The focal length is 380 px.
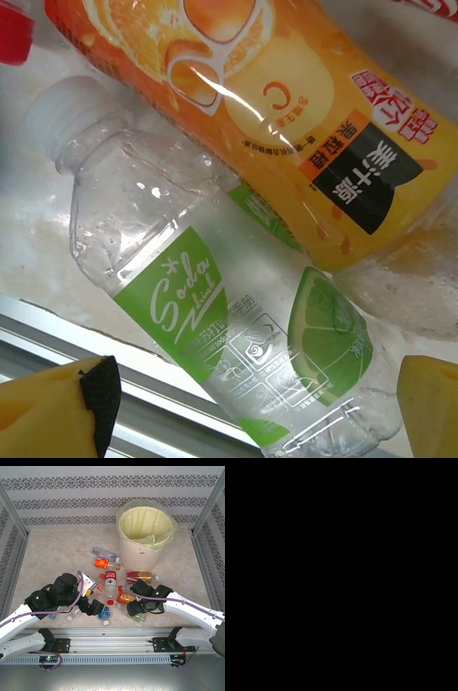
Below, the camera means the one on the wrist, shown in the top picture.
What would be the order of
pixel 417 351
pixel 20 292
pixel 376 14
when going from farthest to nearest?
pixel 20 292 → pixel 417 351 → pixel 376 14

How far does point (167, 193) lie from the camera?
117mm

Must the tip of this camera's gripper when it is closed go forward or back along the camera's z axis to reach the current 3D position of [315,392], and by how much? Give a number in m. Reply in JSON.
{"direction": "forward", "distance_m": 0.020}

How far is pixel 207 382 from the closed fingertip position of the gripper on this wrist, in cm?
3.7

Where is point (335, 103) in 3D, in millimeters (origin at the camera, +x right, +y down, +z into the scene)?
(27, -32, 95)

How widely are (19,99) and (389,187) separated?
6.51 inches

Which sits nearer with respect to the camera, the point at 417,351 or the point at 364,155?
the point at 364,155

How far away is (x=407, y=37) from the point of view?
0.139 m

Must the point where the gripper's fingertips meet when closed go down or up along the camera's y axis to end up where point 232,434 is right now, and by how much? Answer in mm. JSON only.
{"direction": "down", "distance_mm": 74}

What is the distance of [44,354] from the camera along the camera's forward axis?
20.7 cm

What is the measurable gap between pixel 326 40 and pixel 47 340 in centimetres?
19.5

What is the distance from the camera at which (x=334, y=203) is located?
100mm

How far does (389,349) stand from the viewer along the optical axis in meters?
0.167

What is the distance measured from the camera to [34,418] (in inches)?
2.55

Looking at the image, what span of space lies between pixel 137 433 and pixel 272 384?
0.413 feet

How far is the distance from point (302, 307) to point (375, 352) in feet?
0.101

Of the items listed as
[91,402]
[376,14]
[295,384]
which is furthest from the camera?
[376,14]

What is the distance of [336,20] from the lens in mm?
143

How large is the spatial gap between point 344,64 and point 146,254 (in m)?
0.077

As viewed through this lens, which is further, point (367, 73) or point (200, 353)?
point (200, 353)

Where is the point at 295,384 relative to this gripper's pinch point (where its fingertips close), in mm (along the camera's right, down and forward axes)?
(13, 11, 21)

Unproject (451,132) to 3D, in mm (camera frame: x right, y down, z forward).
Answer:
(59, -26, 95)

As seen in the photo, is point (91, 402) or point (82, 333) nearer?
point (91, 402)

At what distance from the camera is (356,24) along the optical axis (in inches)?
5.59

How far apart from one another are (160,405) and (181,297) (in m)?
0.115

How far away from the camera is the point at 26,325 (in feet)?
0.673

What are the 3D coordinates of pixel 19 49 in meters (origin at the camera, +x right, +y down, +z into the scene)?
(-0.074, -0.064, 0.139)
